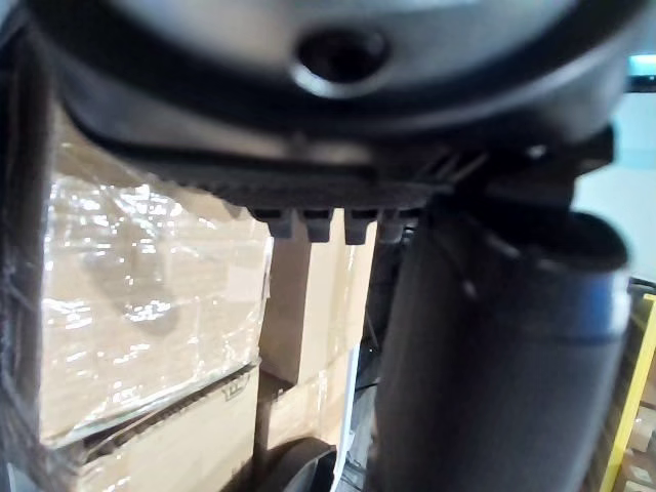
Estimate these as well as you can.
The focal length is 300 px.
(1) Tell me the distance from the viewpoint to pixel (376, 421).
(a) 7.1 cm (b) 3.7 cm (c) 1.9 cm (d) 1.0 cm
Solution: (a) 7.1 cm
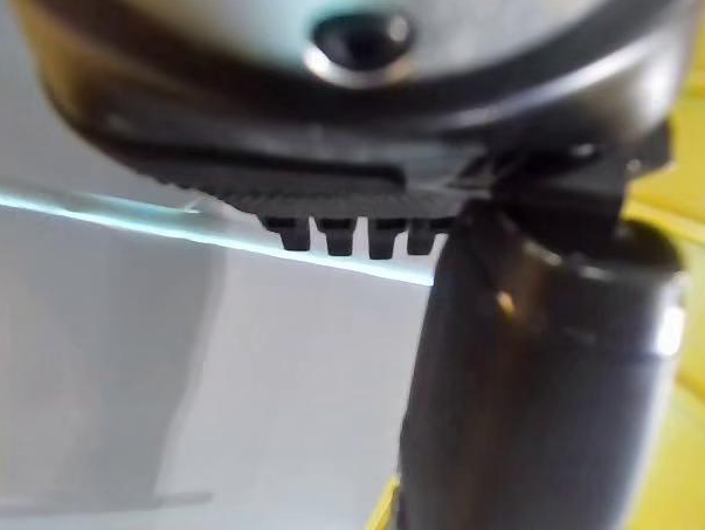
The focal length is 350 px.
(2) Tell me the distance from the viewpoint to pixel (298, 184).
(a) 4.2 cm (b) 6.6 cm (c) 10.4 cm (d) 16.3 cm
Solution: (b) 6.6 cm
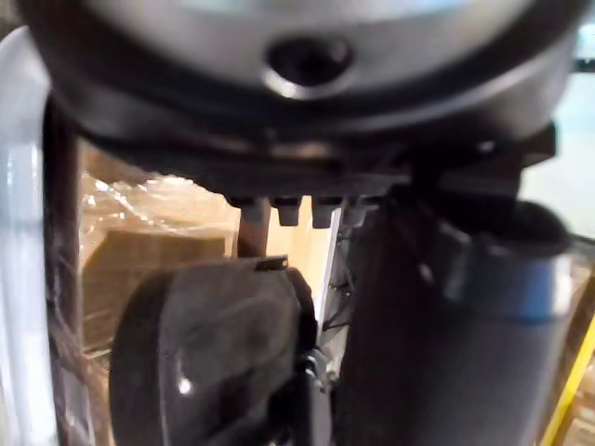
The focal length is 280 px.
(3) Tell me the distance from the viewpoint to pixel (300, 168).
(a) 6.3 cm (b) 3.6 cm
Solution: (a) 6.3 cm
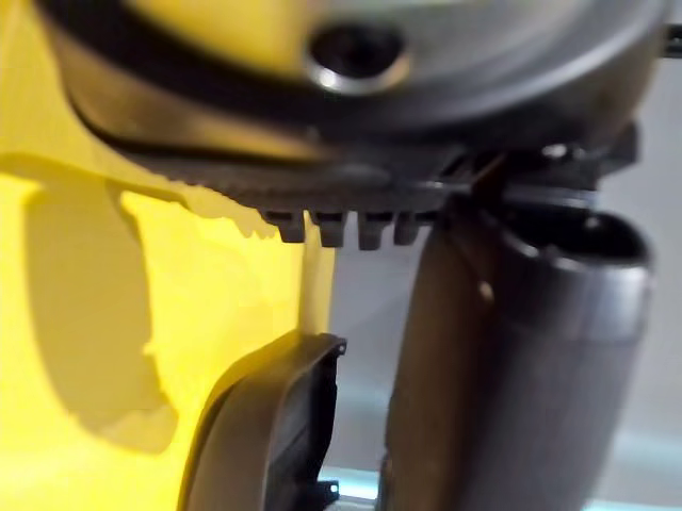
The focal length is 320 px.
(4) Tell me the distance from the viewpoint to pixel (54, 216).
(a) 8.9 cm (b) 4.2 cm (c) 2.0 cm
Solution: (a) 8.9 cm
